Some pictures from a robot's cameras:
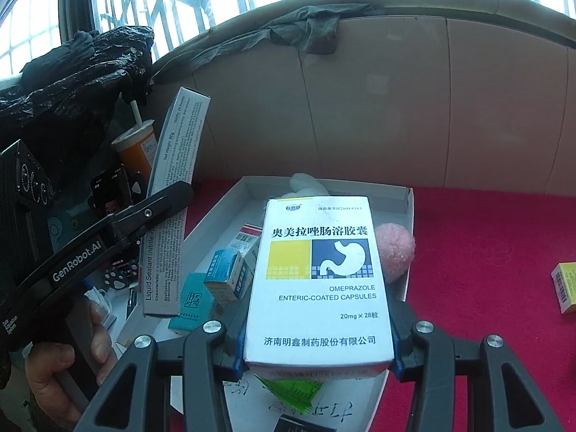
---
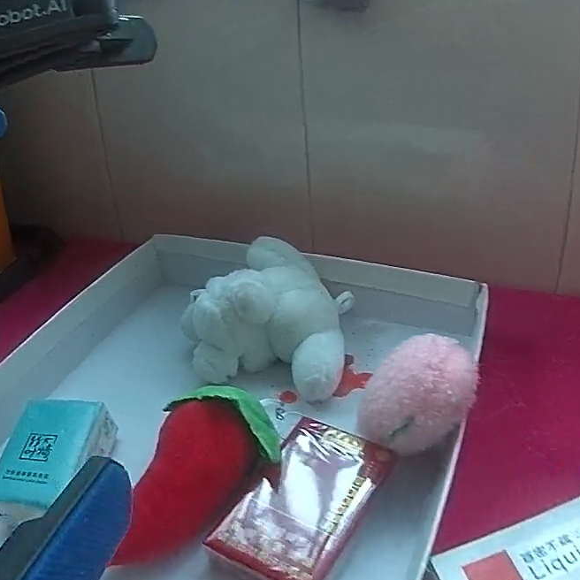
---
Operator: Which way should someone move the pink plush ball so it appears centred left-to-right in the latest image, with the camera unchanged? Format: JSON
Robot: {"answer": "left"}
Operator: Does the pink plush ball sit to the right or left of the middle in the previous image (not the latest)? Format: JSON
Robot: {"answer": "right"}
